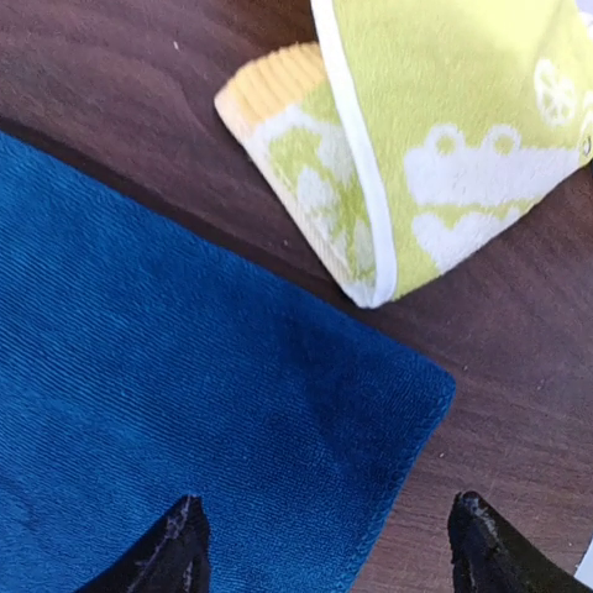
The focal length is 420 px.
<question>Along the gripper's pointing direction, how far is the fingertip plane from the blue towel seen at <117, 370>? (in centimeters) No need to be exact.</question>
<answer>3 centimeters</answer>
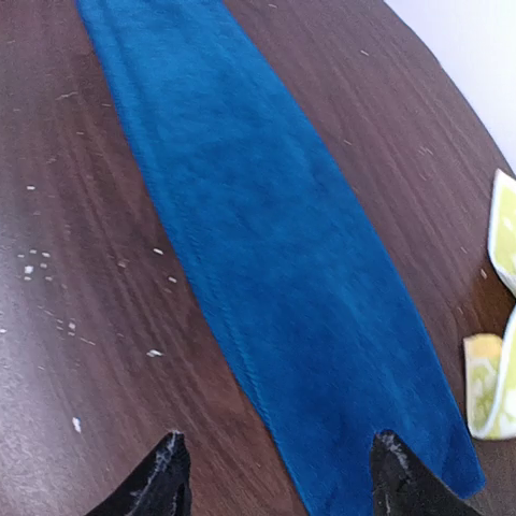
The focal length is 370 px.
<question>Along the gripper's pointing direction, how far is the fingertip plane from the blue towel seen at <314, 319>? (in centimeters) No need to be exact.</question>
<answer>15 centimeters</answer>
